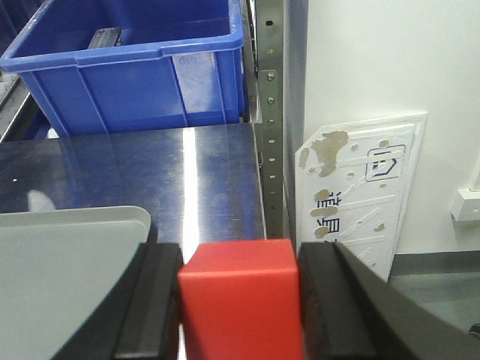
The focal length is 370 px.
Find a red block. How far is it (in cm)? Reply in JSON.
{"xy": [240, 307], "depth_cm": 10.0}
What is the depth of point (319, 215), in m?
0.977
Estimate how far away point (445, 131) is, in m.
0.876
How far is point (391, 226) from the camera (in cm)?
103.1
